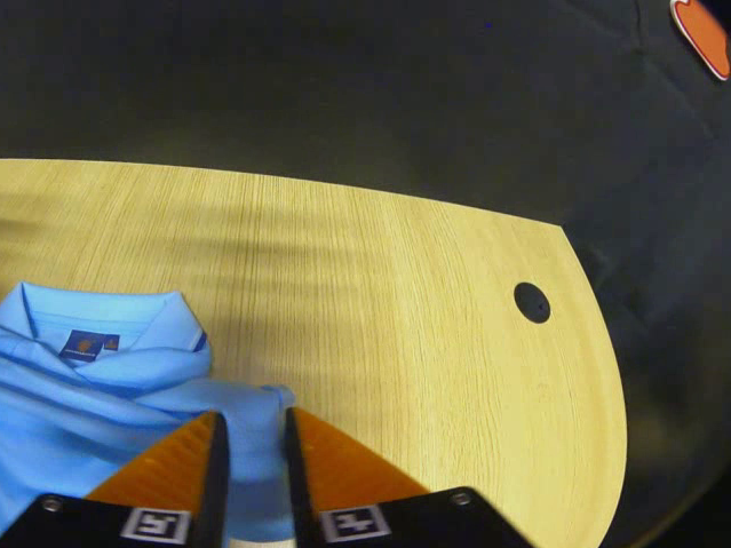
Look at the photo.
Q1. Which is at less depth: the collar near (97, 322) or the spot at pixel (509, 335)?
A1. The collar near (97, 322)

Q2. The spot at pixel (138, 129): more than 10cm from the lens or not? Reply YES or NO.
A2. YES

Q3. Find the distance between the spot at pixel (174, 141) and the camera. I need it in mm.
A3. About 311mm

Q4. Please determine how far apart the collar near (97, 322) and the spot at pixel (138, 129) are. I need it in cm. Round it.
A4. About 23cm

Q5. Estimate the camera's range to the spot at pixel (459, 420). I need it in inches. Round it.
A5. About 11in

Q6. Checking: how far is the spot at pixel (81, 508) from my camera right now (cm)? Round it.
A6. About 5cm

